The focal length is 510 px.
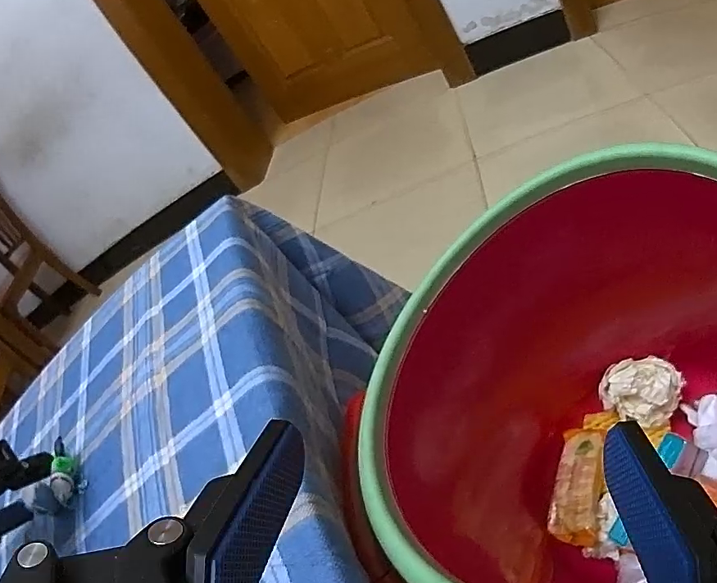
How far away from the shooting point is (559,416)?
39.4 cm

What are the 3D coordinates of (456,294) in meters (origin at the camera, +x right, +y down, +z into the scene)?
(0.058, 0.002, 0.299)

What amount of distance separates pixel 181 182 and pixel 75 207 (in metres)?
0.564

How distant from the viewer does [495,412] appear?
0.347 meters

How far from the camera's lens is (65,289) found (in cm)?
230.8

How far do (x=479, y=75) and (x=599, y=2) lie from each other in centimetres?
57.8

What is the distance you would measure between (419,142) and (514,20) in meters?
0.529

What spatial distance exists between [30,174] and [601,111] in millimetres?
2196

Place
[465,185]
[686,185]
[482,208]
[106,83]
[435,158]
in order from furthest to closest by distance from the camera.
[106,83] > [435,158] > [465,185] > [482,208] > [686,185]

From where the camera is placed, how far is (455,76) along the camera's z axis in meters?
1.581

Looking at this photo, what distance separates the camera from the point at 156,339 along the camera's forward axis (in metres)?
0.356

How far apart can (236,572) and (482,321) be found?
258mm

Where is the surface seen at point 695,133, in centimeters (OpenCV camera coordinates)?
(73.5, -36.4, 90.9)

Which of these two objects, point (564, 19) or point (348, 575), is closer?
point (348, 575)

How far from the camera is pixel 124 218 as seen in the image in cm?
204.9

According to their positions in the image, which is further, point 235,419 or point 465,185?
point 465,185

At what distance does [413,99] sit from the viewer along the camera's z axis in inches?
66.57

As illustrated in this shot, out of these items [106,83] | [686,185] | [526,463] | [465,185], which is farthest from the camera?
[106,83]

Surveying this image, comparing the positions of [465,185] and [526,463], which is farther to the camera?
[465,185]

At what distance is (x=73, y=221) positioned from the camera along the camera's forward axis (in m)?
2.044

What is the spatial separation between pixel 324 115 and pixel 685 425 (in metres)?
1.907

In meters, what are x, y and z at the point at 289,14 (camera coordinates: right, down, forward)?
(-0.307, -1.052, 1.737)

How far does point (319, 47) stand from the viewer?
1.823 metres
